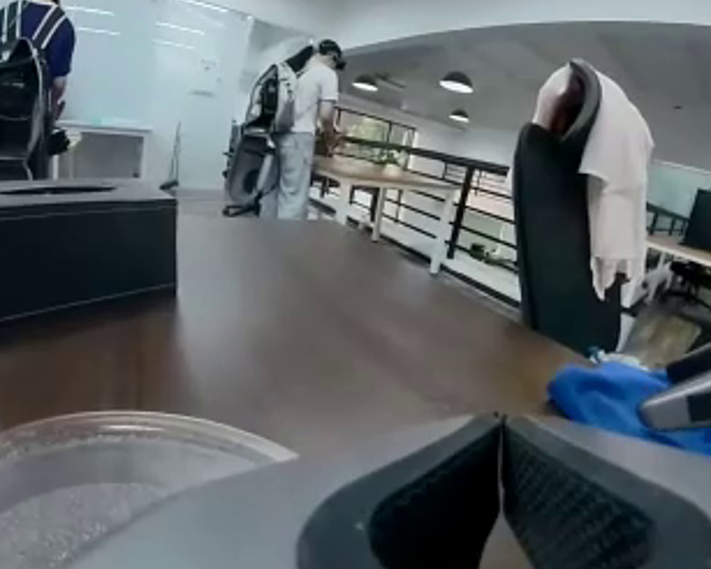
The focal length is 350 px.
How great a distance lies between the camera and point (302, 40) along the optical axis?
4620 millimetres

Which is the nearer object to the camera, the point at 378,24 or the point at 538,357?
the point at 538,357

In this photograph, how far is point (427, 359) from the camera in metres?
0.317

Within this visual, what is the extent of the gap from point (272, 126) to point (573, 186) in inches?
85.47

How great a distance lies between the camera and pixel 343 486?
0.248ft

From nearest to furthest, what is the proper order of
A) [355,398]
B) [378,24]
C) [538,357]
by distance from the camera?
[355,398] < [538,357] < [378,24]

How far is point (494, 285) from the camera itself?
279.6cm

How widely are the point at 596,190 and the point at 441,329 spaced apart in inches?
15.68

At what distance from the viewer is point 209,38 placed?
4.124 m

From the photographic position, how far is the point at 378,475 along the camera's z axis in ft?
0.258

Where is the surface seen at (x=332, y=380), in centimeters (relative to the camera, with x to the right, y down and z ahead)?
(-1.9, 7.3, 27.9)

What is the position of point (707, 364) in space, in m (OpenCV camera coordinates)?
(0.273, 0.078, 0.187)

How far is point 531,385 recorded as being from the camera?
280 millimetres

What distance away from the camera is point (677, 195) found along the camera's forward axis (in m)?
2.629

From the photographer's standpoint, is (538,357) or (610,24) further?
(610,24)

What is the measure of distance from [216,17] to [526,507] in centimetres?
561.9

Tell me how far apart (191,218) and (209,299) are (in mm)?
320

